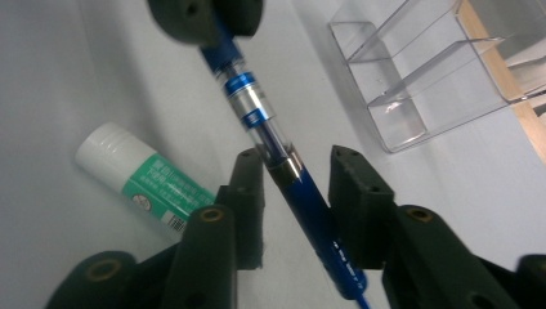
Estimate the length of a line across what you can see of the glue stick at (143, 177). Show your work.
Real span: about 2.4 cm
Edge pixels: (130, 198), (159, 155)
Span in the image = sqrt((159 - 130)^2 + (198 - 155)^2) = 52 px
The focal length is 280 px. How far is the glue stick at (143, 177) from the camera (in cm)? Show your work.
Depth = focal length * real span / span in the image = 280 * 2.4 / 52 = 12.9 cm
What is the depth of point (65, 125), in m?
0.142
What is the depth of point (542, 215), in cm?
27.1
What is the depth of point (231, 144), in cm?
17.2
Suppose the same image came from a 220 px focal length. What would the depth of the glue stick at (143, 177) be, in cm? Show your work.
Depth = focal length * real span / span in the image = 220 * 2.4 / 52 = 10.2 cm
